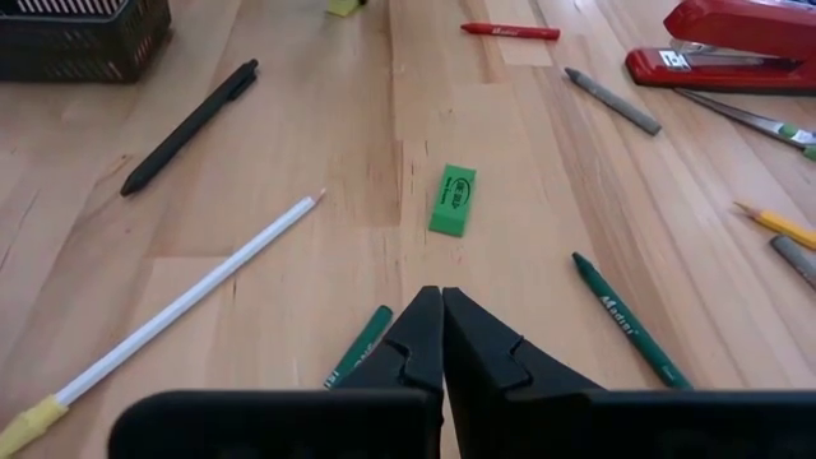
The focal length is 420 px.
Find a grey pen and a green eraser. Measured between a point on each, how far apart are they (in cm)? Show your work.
Grey pen: pixel (644, 121), depth: about 29.8 cm
Green eraser: pixel (451, 205), depth: about 24.3 cm
Gap across the image: about 16.0 cm
Depth gap = 29.8 - 24.3 = 5.5 cm
Straight-line distance = sqrt(gap across the image^2 + depth gap^2) = sqrt(16.0^2 + 5.5^2) = 16.9 cm
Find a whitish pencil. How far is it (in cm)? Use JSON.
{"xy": [35, 420], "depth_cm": 17.2}
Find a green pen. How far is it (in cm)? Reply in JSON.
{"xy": [658, 361], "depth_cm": 19.5}
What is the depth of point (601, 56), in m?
0.355
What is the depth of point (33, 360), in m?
0.188
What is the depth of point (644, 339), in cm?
20.1
